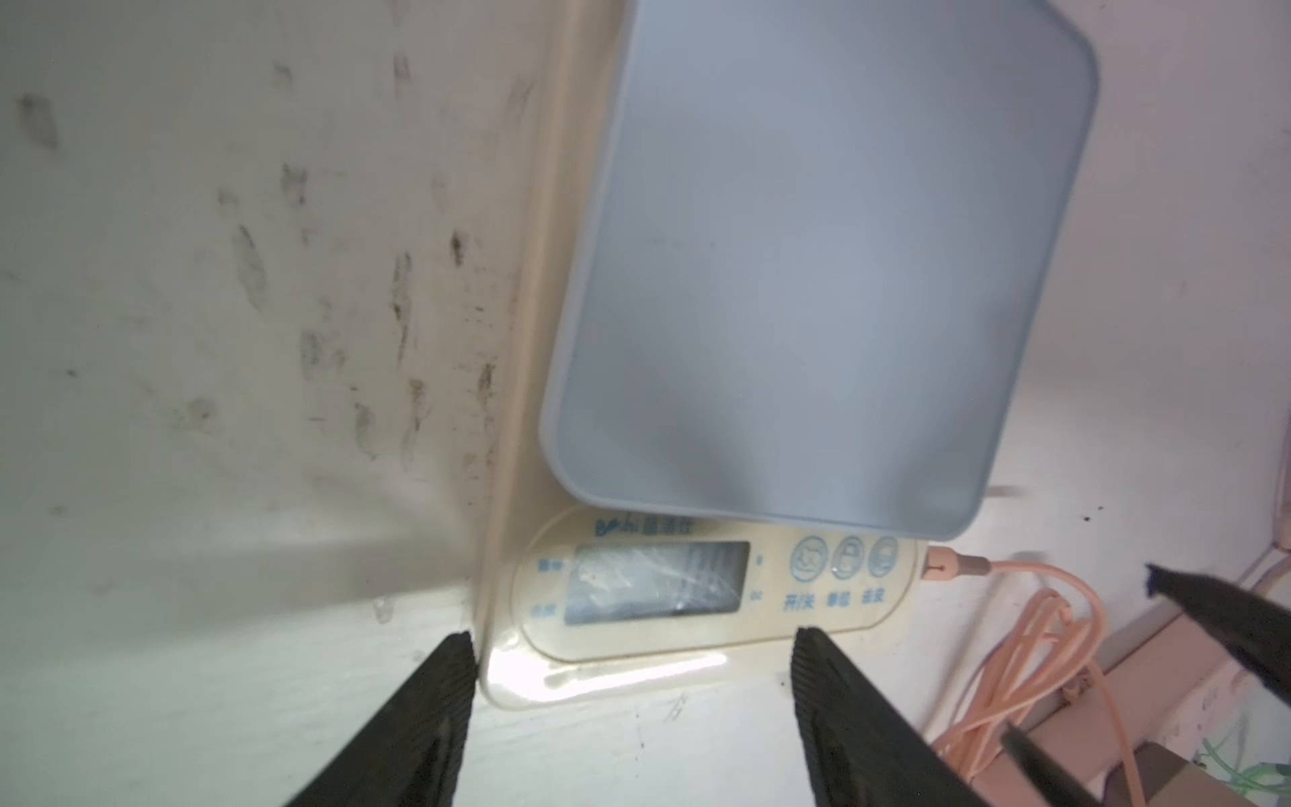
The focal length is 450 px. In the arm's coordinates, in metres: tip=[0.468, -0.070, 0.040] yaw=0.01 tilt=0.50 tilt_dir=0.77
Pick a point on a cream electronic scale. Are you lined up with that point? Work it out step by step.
Cream electronic scale: pixel (698, 629)
Spot straight below the gripper: (623, 627)
Offset right in the picture ≈ 0.020 m
Offset up in the picture ≈ -0.006 m
Picture right, in the arm's axes = (cos(yaw), sin(yaw)) = (cos(0.01), sin(0.01)) = (1.000, 0.010)
Picture up, in the arm's axes = (-sin(yaw), cos(yaw)) = (-0.010, 1.000)
Move = offset right × picture right + offset up × picture up = 0.020 × (1.000, 0.010) + (-0.006) × (-0.010, 1.000) = (0.020, -0.006) m
Target = tip + move = (0.468, -0.070) + (0.020, -0.006) = (0.488, -0.076) m
Distance to move = √(0.020² + (-0.006)²) = 0.021 m
Lined up (within 0.02 m)? 0.021 ≥ 0.02, so no
